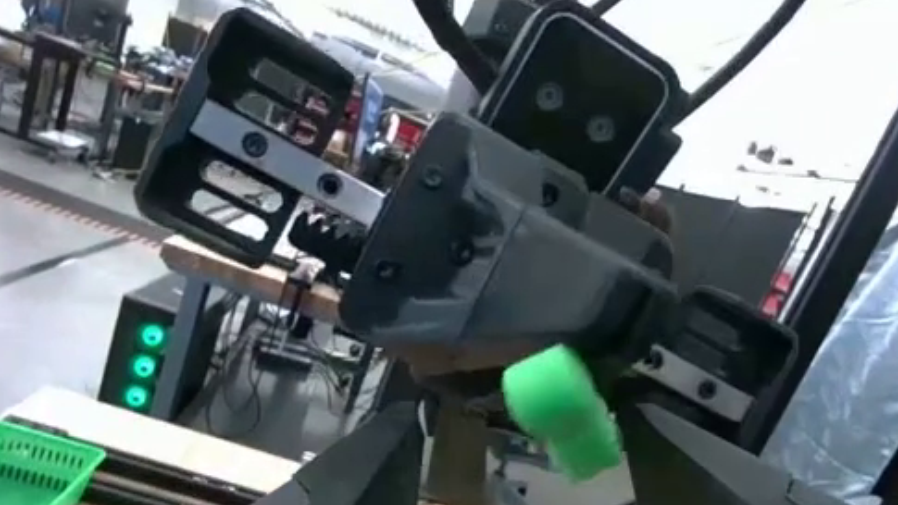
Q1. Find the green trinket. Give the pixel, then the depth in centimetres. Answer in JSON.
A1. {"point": [561, 409], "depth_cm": 9.5}

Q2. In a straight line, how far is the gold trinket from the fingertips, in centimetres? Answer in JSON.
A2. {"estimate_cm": null}

